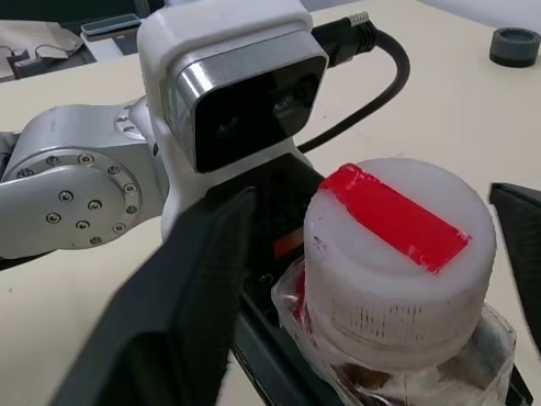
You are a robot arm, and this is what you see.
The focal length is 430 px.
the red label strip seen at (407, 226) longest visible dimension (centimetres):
4
